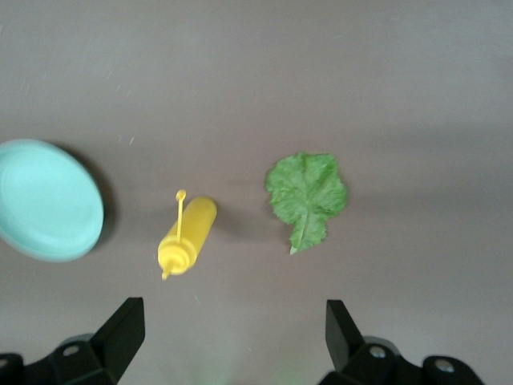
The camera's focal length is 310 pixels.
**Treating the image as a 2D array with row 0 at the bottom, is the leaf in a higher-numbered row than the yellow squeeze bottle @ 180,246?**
yes

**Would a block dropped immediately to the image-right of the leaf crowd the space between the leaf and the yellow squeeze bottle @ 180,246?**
no

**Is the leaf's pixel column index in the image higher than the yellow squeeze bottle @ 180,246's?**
yes

